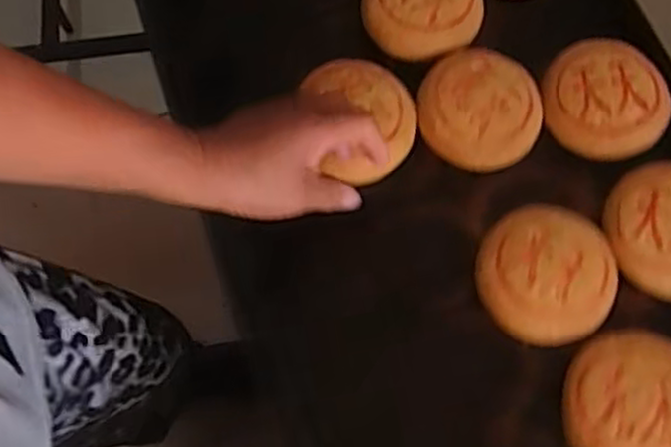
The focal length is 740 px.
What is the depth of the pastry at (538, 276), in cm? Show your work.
Endpoints: (474, 274), (619, 274)
Real size: about 10.7 cm
Size in the image = 619 - 474 = 145 px
Depth = focal length * real size / size in the image = 740 * 10.7 / 145 = 54.6 cm
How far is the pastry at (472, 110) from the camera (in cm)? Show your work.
Endpoints: (416, 108), (542, 108)
Real size: about 10.0 cm
Size in the image = 542 - 416 = 126 px
Depth = focal length * real size / size in the image = 740 * 10.0 / 126 = 58.7 cm
